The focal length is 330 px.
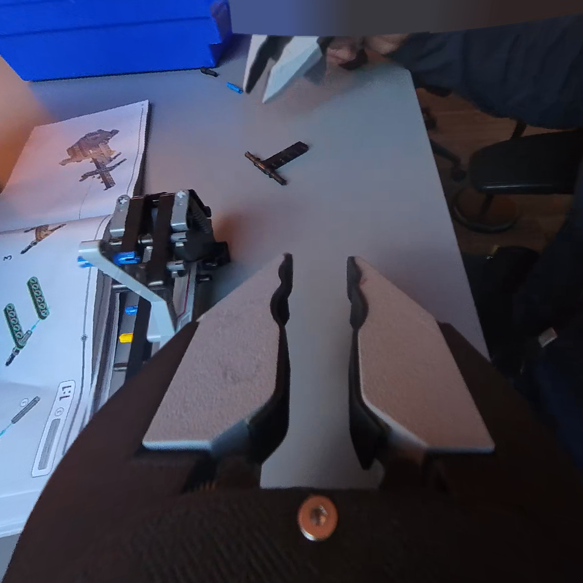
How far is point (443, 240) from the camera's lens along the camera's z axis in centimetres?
21.2

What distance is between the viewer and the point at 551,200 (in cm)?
113.4

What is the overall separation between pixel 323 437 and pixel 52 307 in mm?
178

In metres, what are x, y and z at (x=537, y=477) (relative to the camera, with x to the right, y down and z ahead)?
(0.044, 0.033, 0.055)

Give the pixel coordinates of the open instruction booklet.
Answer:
(15, 320)

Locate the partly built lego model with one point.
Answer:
(159, 236)

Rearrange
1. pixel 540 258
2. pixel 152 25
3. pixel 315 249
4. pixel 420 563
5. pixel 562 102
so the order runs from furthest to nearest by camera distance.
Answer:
pixel 152 25 → pixel 562 102 → pixel 540 258 → pixel 315 249 → pixel 420 563

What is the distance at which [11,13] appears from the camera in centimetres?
39.1

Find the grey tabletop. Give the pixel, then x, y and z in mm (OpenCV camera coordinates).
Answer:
[353,159], at (55, -113, 274)

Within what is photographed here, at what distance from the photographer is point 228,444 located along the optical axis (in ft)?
0.22

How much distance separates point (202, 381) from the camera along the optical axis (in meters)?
0.08

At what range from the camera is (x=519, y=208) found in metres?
1.14

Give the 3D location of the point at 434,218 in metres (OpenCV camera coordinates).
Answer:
(0.103, -0.052, 0.224)

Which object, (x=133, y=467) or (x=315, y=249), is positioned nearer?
(x=133, y=467)

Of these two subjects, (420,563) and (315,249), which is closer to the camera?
(420,563)

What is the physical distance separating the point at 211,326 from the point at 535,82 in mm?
376

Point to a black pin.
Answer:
(209, 71)

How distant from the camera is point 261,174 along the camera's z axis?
282 mm

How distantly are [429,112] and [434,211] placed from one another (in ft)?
5.30

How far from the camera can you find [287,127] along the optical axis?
0.32 m

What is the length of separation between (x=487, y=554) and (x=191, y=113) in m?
0.41

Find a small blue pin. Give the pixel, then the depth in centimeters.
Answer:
(234, 87), 36.9 centimeters

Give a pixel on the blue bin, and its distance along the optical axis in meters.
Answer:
[99,3], 0.367 meters
